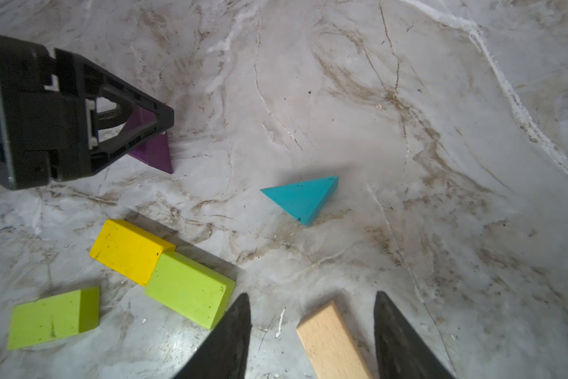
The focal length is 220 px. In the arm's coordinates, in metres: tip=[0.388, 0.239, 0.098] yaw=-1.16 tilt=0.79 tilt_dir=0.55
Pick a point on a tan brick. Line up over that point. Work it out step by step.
Tan brick: at (331, 343)
Going straight down, the gripper lands at: (328, 284)
Gap right in the picture ≈ 0.003 m
Gap up in the picture ≈ -0.032 m
Picture right, in the arm's axes = (cos(yaw), sin(yaw)) = (cos(-1.16), sin(-1.16)) = (0.399, -0.917)
Picture up, in the arm's axes = (-sin(yaw), cos(yaw)) = (0.917, 0.399)
Move = gap right · picture right + gap up · picture up = 0.003 · (0.399, -0.917) + (-0.032) · (0.917, 0.399) = (-0.028, -0.016) m
Target = tip + move = (0.388, 0.239) + (-0.028, -0.016) = (0.360, 0.223) m
Length of the move = √((-0.028)² + (-0.016)²) = 0.032 m
Lined up before the move (within 0.02 m)? 0.032 ≥ 0.02, so no
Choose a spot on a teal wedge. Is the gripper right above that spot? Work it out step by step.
Teal wedge: at (305, 197)
Going straight down, the gripper lands at: (328, 284)
Gap right in the picture ≈ -0.013 m
Gap up in the picture ≈ 0.055 m
Picture right, in the arm's axes = (cos(yaw), sin(yaw)) = (cos(-1.16), sin(-1.16)) = (0.399, -0.917)
Picture up, in the arm's axes = (-sin(yaw), cos(yaw)) = (0.917, 0.399)
Move = gap right · picture right + gap up · picture up = -0.013 · (0.399, -0.917) + 0.055 · (0.917, 0.399) = (0.045, 0.034) m
Target = tip + move = (0.388, 0.239) + (0.045, 0.034) = (0.433, 0.273) m
Length of the move = √(0.045² + 0.034²) = 0.056 m
Lined up (within 0.02 m)? 0.056 ≥ 0.02, so no
